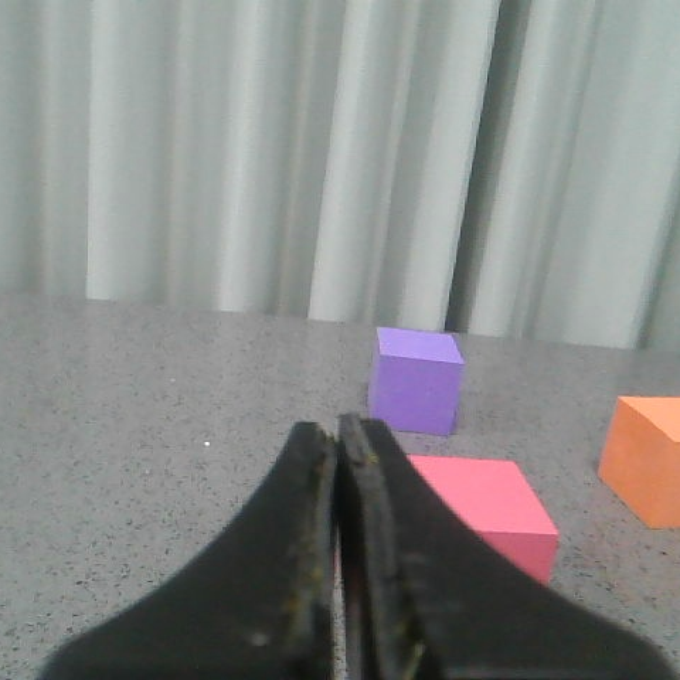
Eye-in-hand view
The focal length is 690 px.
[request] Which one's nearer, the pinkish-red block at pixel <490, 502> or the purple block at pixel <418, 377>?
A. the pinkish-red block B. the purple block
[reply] A
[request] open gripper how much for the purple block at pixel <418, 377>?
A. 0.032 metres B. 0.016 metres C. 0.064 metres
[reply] C
